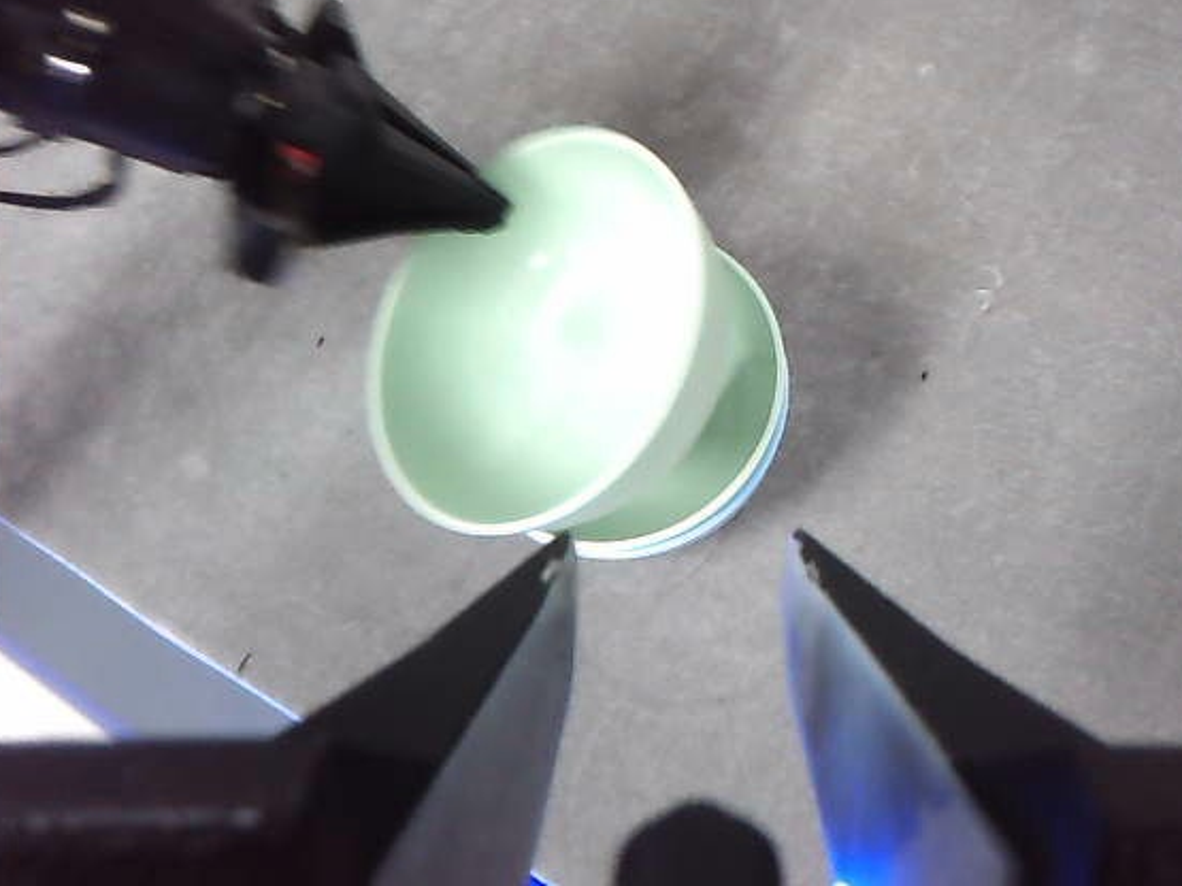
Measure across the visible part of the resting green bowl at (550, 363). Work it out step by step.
Physical size ≈ 13.0 cm
Edges: (409, 503), (687, 198)
Size in the image = √((687 − 409)² + (503 − 198)²) = 413 px
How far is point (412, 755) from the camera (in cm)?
7.3
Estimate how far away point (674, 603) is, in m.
0.410
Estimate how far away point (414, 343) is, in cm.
33.9
